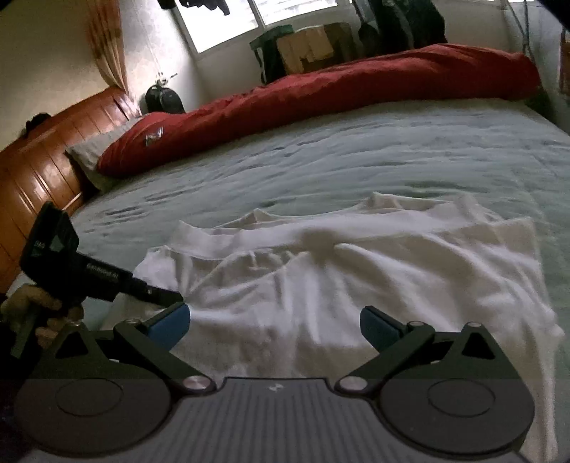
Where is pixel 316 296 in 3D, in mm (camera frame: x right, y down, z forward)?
(33, 42, 212)

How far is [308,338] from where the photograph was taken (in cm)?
18.4

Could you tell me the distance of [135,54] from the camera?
1438 millimetres

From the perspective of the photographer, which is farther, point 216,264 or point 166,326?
point 216,264

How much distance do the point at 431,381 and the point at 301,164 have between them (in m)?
0.431

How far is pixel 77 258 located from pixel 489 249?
375 mm

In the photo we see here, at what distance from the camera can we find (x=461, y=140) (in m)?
0.341

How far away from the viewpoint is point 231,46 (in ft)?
6.297

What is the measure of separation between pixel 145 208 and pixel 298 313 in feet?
1.664

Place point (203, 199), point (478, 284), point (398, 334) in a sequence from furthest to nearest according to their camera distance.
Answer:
point (203, 199)
point (478, 284)
point (398, 334)

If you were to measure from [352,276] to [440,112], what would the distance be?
0.512m

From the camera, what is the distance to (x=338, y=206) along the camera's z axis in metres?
0.307

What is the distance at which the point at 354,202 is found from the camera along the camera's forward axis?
0.301 metres

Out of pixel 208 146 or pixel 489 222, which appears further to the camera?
pixel 208 146

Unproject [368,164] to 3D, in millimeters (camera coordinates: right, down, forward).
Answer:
(138, -119, 363)

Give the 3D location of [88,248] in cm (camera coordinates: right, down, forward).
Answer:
(-45.6, 1.1, 53.1)

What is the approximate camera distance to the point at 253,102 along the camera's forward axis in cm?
72.1

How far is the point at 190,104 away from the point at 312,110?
1.826 m

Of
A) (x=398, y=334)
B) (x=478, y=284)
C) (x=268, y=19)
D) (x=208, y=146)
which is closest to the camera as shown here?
(x=398, y=334)

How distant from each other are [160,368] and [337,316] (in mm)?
152

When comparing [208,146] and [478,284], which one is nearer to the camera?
[478,284]

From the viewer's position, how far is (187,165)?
0.728 m

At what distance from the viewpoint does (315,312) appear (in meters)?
0.201
